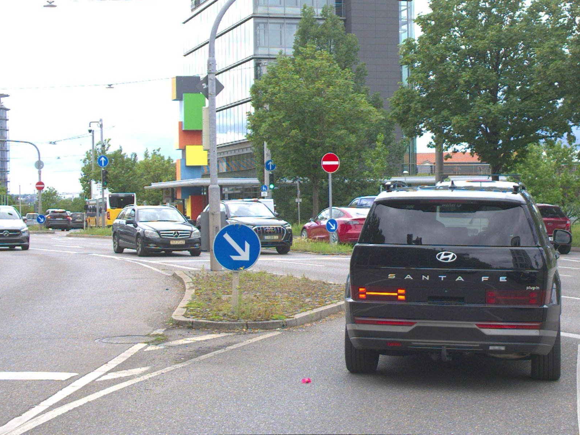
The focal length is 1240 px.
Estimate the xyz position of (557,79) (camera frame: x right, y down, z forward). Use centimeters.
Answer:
(852, -435, 3940)

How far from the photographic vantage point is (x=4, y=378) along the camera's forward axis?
11443 millimetres

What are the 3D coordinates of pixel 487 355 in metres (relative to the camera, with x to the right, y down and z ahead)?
(1.54, 1.06, 9.66)

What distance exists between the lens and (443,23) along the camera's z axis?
44914 mm

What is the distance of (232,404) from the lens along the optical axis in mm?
10081

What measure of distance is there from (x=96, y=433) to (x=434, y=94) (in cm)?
3610

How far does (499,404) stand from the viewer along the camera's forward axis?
1011cm

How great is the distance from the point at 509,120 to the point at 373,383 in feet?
105

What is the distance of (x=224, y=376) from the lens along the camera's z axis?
459 inches

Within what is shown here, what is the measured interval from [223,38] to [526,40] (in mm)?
21528

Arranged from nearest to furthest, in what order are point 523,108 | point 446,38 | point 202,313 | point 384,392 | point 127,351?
point 384,392 < point 127,351 < point 202,313 < point 523,108 < point 446,38

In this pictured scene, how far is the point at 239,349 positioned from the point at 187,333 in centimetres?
152

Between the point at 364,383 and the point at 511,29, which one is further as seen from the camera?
the point at 511,29

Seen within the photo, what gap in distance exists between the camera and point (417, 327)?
32.3 ft

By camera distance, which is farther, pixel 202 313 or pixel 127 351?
pixel 202 313

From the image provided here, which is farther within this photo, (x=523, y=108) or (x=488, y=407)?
(x=523, y=108)

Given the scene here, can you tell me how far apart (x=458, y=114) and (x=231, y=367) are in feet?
110

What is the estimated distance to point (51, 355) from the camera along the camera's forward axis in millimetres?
13249

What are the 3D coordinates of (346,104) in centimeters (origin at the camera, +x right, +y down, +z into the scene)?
(266, -532, 5893)

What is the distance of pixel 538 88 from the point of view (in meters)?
46.1

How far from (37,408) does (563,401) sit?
4.31 meters

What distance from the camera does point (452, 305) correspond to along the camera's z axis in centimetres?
979

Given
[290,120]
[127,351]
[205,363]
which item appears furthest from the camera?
[290,120]
